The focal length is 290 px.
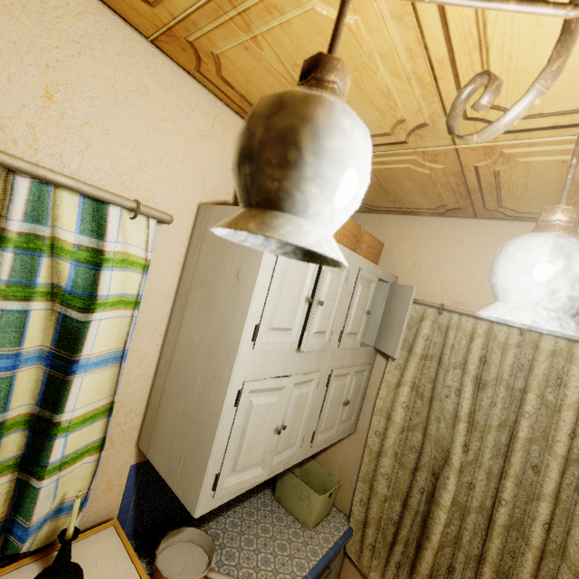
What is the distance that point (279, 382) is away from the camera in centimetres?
117

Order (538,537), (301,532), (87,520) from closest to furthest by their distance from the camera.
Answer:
(87,520) < (538,537) < (301,532)

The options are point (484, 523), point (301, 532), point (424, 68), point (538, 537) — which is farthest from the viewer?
point (301, 532)

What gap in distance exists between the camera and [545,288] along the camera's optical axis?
58cm

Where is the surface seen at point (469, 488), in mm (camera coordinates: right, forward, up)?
(961, 1549, -1062)

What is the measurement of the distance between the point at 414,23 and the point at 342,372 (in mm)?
1450

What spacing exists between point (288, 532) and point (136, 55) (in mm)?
2407

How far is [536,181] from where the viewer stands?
1.23m

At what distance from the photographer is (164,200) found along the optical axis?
117 centimetres

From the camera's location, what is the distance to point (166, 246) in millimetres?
1215

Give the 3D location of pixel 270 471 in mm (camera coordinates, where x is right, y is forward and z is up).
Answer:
(-82, 1277, -804)

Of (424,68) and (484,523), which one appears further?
(484,523)

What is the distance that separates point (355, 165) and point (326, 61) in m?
0.16

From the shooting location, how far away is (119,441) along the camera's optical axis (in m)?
1.24

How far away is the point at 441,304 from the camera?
1.71 metres

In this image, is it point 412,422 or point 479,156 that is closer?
point 479,156

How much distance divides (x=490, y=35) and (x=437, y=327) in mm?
1408

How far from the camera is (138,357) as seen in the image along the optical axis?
48.3 inches

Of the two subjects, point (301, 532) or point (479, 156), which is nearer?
point (479, 156)

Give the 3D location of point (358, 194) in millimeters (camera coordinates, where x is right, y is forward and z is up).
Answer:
(94, 392, 128)

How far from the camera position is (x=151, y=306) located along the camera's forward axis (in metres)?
1.22

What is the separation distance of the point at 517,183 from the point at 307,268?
3.35 ft

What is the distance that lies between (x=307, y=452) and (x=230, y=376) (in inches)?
33.0
